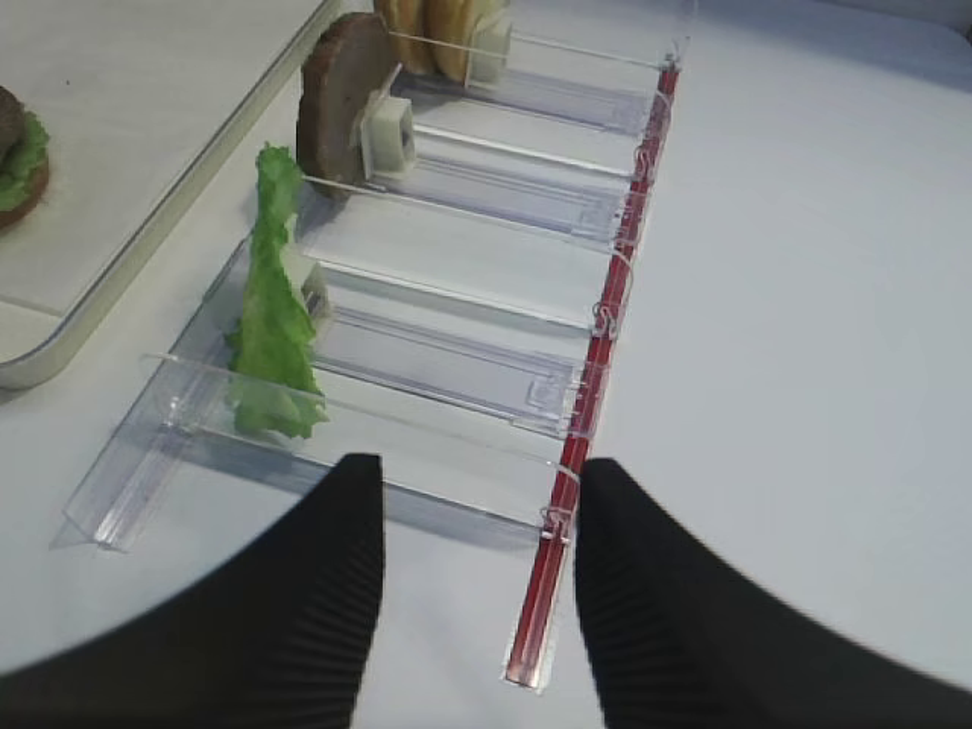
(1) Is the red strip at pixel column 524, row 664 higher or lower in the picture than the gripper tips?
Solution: In the picture, the red strip at pixel column 524, row 664 appears lower than the gripper tips.
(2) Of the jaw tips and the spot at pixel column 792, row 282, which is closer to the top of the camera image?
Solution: The spot at pixel column 792, row 282 is nearer the top of the camera image than the jaw tips.
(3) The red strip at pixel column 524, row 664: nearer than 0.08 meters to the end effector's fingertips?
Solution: No.
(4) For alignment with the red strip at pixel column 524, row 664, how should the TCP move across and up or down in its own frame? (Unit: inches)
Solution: Shift 0.5 inches right and 5.4 inches down.
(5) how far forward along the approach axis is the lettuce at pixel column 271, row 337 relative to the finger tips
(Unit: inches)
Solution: About 6.0 inches.
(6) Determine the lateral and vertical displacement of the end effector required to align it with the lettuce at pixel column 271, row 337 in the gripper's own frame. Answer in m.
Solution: It's 0.080 meters left and 0.032 meters down.
